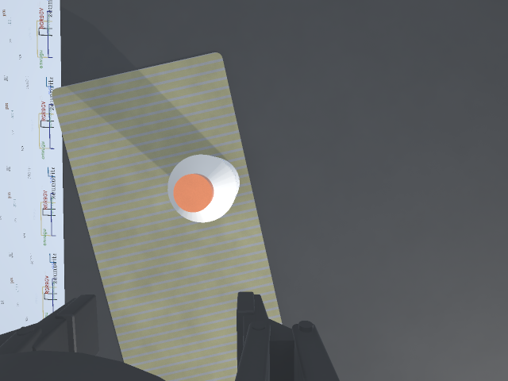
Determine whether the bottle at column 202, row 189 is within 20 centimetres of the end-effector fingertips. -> yes
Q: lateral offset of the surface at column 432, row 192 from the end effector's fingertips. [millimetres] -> Something like 272 millimetres right.
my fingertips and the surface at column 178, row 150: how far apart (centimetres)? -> Something like 28.7 centimetres.
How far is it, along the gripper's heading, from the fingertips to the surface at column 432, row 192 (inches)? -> It's 10.6 inches.
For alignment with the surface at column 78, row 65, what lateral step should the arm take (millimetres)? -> About 172 millimetres left.
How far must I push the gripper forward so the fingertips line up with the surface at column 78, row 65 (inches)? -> Approx. 10.9 inches.
